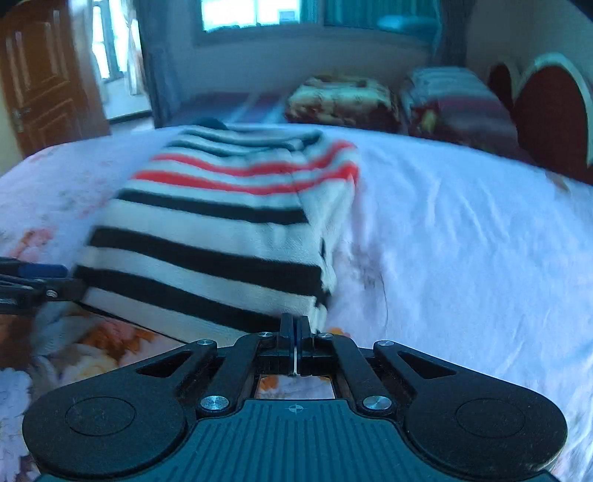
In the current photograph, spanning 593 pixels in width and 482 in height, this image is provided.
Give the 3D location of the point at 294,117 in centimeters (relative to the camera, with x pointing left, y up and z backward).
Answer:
(1.0, 60.8, -111.0)

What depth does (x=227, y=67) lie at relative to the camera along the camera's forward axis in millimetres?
1453

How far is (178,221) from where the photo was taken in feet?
0.652

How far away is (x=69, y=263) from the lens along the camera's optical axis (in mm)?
213

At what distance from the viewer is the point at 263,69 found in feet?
4.766

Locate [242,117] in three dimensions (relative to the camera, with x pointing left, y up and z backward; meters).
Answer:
(0.273, 0.695, -1.249)

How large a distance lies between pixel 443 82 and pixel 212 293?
1.464 m

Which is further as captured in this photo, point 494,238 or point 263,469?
point 494,238

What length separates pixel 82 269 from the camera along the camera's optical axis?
0.174 metres

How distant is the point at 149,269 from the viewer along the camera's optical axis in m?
0.173

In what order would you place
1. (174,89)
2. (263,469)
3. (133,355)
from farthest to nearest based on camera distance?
(174,89) > (133,355) > (263,469)

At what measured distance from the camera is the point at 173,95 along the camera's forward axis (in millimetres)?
1532

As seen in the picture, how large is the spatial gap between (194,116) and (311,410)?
5.247 ft

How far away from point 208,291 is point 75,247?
0.197 metres

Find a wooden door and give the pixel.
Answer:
(40, 81)

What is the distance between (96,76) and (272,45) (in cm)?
170.3

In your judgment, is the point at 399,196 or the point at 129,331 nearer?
the point at 129,331

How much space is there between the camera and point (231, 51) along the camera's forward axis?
1.380 m

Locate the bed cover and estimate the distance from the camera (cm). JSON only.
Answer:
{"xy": [463, 230], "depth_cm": 24.4}
